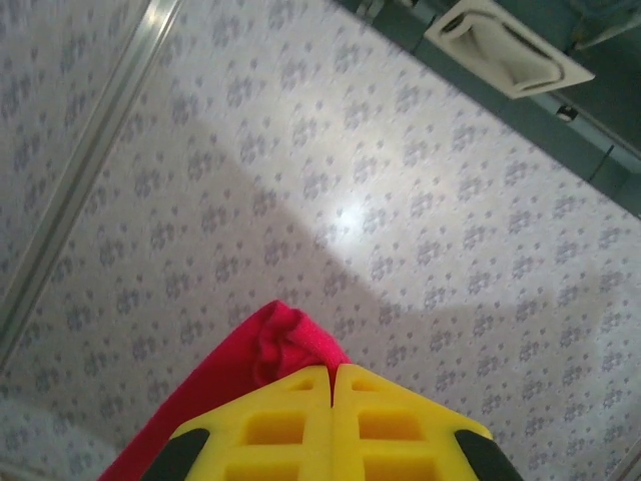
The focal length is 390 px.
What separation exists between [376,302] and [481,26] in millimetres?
2363

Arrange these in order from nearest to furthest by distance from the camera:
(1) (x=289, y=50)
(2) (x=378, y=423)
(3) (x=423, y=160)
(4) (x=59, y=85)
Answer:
(2) (x=378, y=423) < (4) (x=59, y=85) < (1) (x=289, y=50) < (3) (x=423, y=160)

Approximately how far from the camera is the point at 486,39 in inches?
97.66

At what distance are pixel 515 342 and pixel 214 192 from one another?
61.7cm

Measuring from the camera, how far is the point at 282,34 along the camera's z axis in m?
0.585

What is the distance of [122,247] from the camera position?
24.78 inches

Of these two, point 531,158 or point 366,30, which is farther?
point 531,158

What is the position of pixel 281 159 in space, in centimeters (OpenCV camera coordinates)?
(-6.9, -12.9, 62.6)

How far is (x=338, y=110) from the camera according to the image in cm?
61.9

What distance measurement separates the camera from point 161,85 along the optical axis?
22.90 inches

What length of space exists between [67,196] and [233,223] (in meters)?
0.245

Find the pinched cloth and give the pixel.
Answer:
(280, 346)

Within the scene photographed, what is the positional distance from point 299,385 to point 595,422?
990 millimetres

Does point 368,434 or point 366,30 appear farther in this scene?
point 366,30

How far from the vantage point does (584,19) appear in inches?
88.63

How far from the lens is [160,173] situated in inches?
24.04

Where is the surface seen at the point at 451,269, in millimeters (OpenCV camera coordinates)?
(225, 50, 701)

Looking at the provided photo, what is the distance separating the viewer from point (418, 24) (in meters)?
2.859
